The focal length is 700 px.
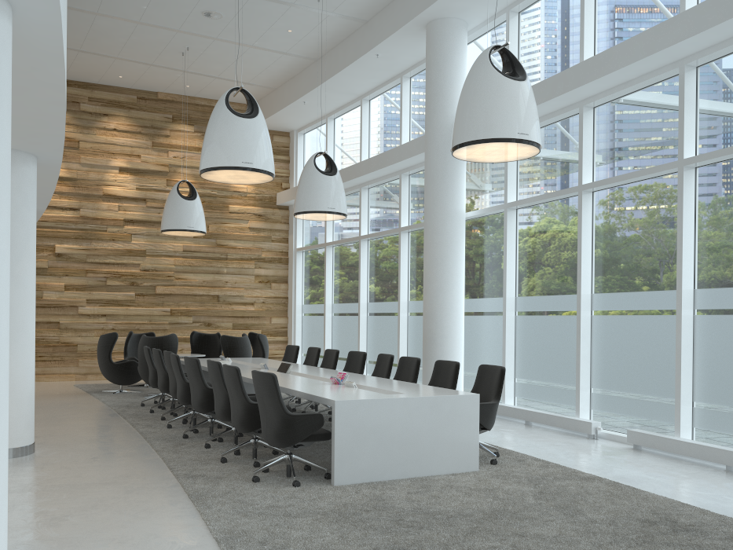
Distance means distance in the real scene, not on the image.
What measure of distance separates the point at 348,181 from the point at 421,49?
3.21m

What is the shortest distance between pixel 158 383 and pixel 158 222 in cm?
694

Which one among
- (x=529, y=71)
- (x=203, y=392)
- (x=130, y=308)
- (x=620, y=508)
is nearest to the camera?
(x=620, y=508)

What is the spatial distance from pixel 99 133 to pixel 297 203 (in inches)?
283

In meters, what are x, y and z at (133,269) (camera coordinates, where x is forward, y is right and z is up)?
(16.04, -5.38, 0.11)

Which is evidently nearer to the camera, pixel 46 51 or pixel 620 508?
pixel 46 51

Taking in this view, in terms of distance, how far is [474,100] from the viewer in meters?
6.72

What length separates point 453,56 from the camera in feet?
36.5

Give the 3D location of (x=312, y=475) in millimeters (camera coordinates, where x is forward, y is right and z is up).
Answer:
(6198, -491, -1817)

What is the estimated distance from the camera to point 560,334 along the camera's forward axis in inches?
377

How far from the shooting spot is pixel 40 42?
433 cm

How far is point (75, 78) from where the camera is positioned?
15608 mm

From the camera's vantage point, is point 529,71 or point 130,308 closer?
point 529,71

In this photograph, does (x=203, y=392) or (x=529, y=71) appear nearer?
(x=203, y=392)

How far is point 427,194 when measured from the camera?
11.2m

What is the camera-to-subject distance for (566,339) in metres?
9.46

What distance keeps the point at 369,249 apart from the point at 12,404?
8.83 metres

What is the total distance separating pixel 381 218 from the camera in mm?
14348

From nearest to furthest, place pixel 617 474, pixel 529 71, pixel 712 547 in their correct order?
1. pixel 712 547
2. pixel 617 474
3. pixel 529 71

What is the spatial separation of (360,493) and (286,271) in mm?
12341

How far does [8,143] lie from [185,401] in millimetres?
5458

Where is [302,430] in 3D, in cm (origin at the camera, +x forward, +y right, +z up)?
(586, -55, -132)

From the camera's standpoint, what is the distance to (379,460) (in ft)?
19.7
